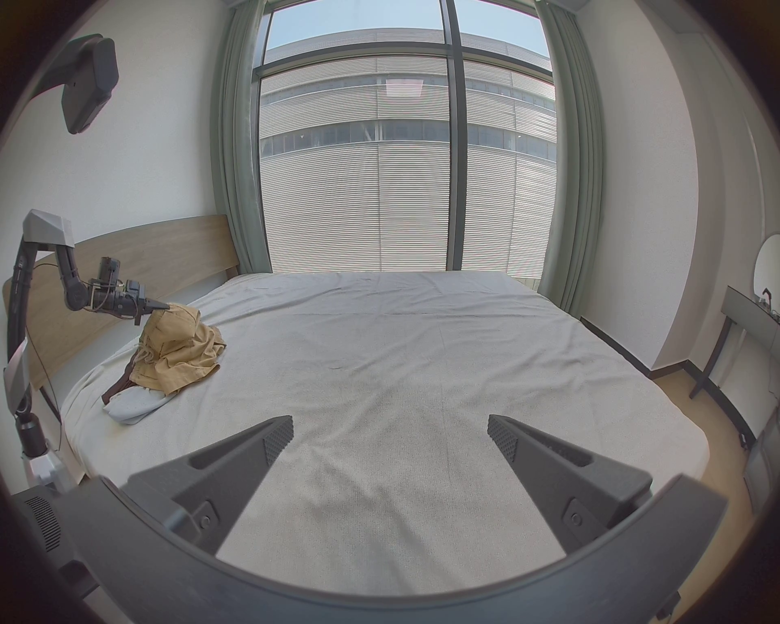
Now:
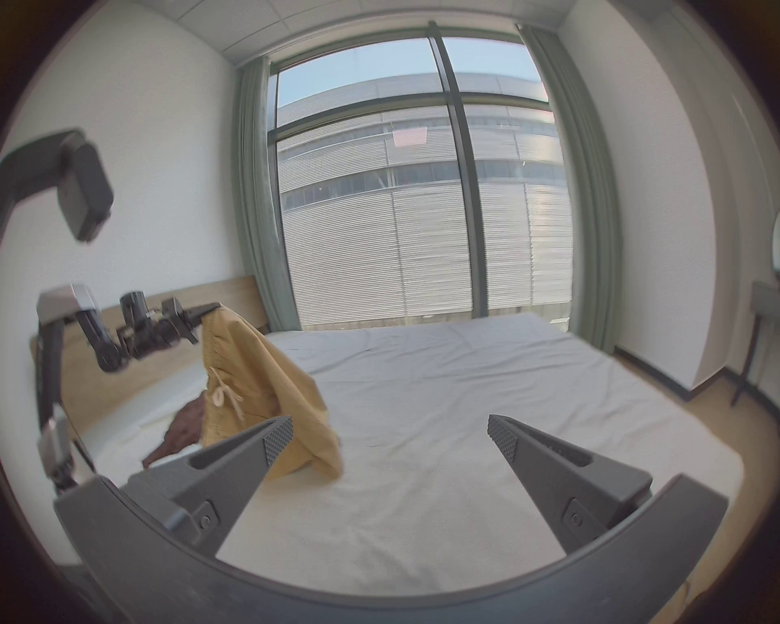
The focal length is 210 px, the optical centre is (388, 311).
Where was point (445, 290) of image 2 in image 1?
[420, 251]
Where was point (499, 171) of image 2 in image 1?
[493, 140]
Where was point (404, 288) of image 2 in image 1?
[380, 245]
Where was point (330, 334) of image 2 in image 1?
[300, 279]
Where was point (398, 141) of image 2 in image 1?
[391, 94]
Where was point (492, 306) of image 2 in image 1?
[466, 269]
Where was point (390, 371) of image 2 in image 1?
[358, 309]
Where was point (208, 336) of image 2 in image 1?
moved
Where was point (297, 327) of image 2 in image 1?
[268, 270]
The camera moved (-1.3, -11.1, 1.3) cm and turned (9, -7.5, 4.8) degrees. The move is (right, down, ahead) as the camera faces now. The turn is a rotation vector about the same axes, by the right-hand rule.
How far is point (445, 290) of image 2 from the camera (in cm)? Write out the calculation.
In image 1: (420, 251)
Lens distortion: small
Corrected for the turn = (420, 251) rotated by (-9, 7.5, -4.8) degrees = (444, 281)
Parallax in y = 281 − 290 = -9 px, too small to triangulate
Depth by eye ≈ 149.1 cm
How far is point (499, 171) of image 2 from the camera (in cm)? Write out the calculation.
In image 1: (493, 140)
Lens distortion: too large to triangulate
Depth by eye ≈ 115.8 cm
